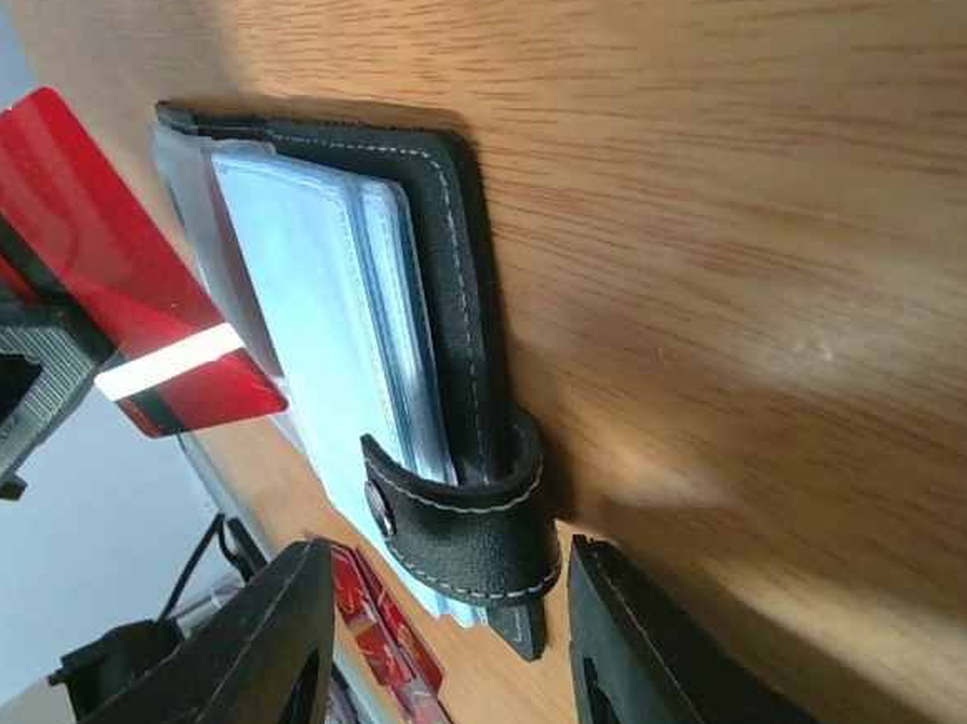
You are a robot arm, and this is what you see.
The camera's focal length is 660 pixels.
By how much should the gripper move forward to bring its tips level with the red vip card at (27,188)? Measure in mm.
Roughly 68 mm.
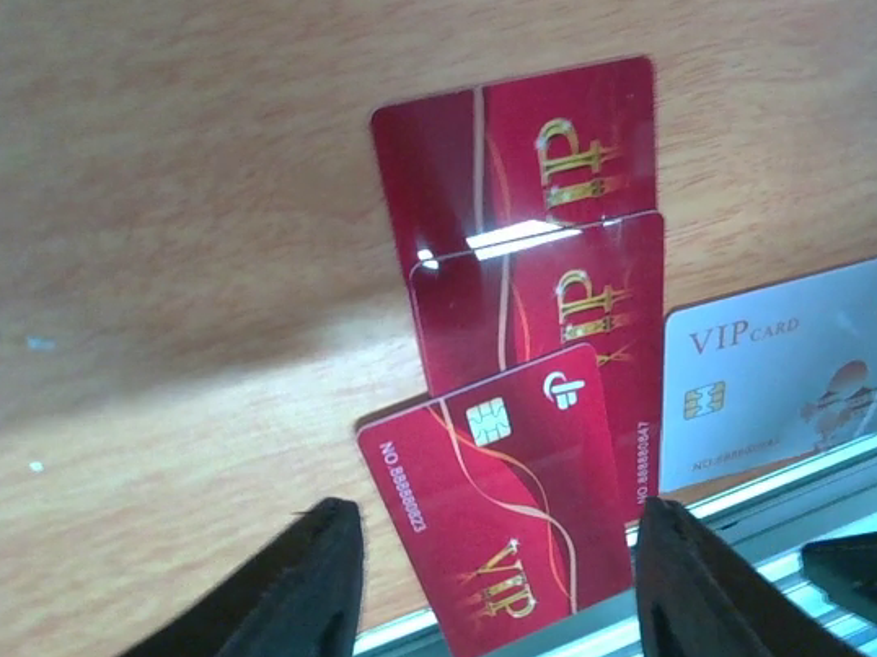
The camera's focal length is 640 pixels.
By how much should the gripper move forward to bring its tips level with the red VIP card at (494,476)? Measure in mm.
Roughly 44 mm.
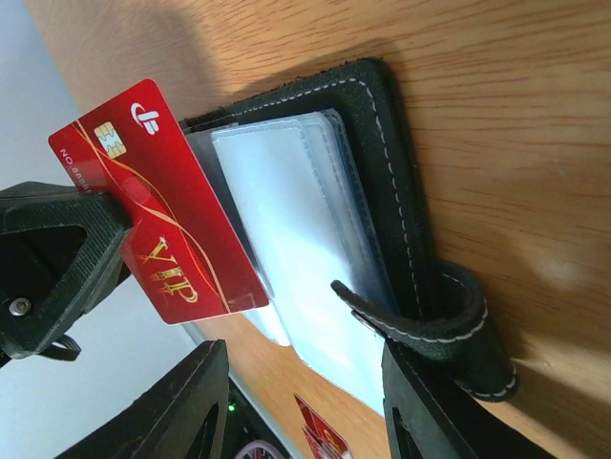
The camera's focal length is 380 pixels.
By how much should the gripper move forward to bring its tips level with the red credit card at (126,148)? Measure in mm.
Roughly 51 mm.
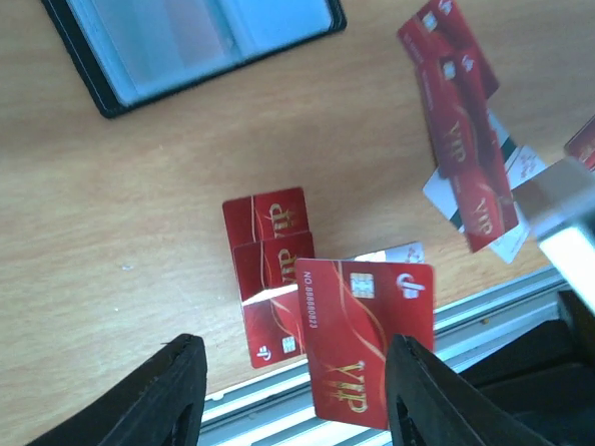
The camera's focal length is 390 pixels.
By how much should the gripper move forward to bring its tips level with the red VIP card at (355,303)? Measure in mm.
Roughly 55 mm.
